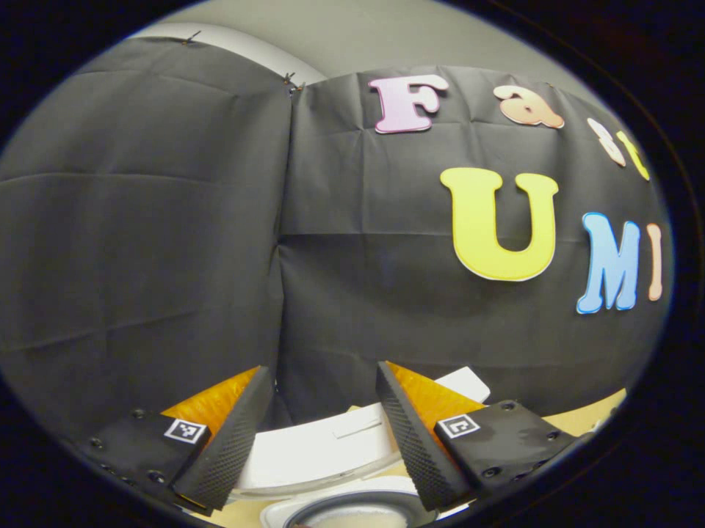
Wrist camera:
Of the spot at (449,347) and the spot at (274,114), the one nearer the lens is the spot at (449,347).
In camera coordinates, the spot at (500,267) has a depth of 0.516 m.
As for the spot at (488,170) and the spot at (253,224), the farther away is the spot at (253,224).
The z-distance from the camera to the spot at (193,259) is 0.511 m.
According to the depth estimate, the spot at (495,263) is 0.521 m from the camera.
